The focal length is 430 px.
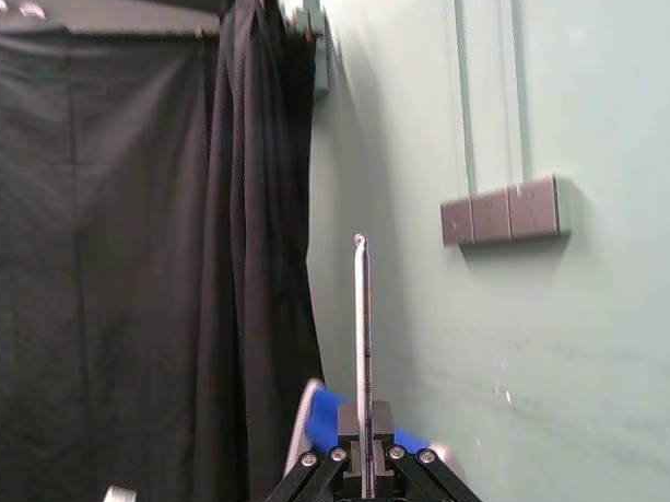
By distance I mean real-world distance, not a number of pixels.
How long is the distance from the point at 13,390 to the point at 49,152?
675mm

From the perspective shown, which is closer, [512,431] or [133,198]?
[512,431]

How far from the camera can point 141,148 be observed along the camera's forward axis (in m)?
1.269

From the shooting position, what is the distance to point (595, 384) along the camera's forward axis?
63.4 centimetres

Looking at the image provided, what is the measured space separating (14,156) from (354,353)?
112.9 cm

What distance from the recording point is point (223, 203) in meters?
1.189

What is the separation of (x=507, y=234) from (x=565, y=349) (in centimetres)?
20.7

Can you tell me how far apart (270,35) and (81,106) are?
23.30 inches

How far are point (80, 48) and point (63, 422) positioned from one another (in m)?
1.083

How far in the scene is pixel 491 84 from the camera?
80.4 cm

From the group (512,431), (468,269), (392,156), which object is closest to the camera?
(512,431)

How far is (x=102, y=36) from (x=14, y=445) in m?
1.197

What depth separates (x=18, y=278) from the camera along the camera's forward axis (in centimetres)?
119.6

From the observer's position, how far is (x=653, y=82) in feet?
1.854

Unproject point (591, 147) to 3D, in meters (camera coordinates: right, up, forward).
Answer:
(0.383, 0.155, 0.638)

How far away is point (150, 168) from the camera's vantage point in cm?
127.3

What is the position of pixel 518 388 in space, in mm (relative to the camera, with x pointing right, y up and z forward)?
(329, -247, 759)

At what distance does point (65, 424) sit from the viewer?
3.893ft

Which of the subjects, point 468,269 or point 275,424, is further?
point 275,424

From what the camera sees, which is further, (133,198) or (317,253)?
(317,253)

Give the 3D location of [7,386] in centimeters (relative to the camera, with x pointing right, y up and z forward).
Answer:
(-90.4, -37.4, 117.4)

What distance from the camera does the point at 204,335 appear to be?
113.8 centimetres

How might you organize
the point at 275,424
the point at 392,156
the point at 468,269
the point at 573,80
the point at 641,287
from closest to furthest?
the point at 641,287, the point at 573,80, the point at 468,269, the point at 275,424, the point at 392,156
